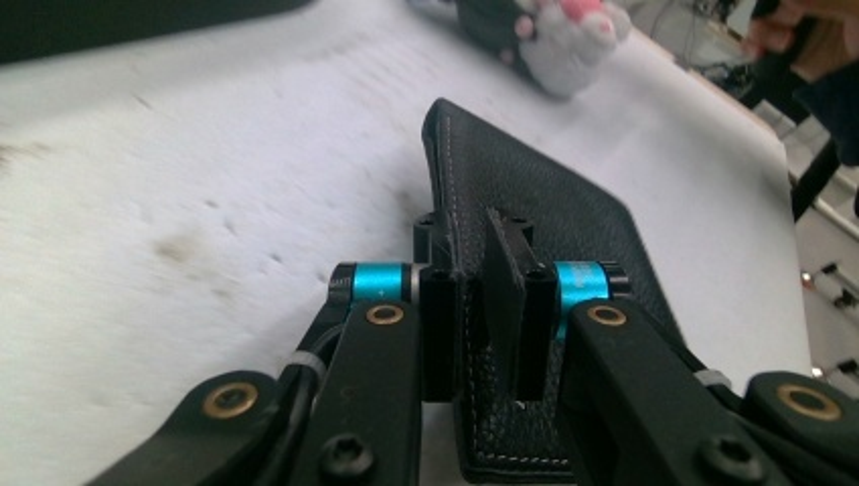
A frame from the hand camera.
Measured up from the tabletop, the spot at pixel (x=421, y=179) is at 0 mm.
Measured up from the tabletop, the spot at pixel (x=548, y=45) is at 27 mm.
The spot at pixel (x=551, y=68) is 17 mm above the tabletop.
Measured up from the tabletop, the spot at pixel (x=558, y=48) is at 29 mm.
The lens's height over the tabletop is 111 mm.
